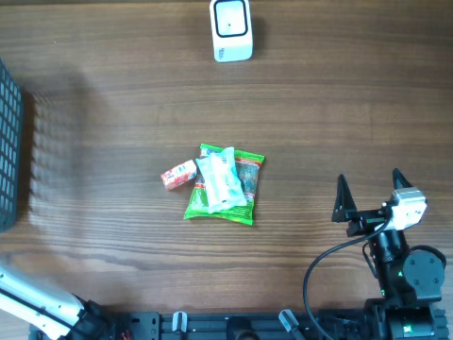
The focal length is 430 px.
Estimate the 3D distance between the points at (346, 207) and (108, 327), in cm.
45.1
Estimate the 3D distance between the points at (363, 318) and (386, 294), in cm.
7.2
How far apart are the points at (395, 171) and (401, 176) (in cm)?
1.6
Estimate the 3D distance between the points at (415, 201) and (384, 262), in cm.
11.1
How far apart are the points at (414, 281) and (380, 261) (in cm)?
10.3
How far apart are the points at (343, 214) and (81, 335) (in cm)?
45.6
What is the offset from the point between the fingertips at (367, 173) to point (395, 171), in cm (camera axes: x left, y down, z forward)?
-4.8, -0.3, -0.1
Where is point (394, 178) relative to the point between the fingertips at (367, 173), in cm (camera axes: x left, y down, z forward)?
-4.9, 0.8, 0.7
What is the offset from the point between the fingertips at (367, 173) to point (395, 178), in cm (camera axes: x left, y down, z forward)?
-5.0, 1.0, 0.2
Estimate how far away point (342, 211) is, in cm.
69.0
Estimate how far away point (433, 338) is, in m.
0.622
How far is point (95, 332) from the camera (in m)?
0.696
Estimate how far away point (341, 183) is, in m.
0.727
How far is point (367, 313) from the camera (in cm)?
70.3
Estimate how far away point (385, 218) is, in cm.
67.9
